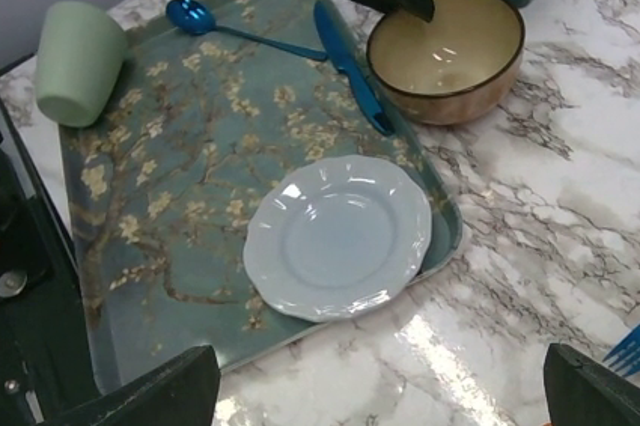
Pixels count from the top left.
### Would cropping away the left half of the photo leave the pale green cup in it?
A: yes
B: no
B

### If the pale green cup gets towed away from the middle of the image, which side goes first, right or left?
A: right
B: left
B

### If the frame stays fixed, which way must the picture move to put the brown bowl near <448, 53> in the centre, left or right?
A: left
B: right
A

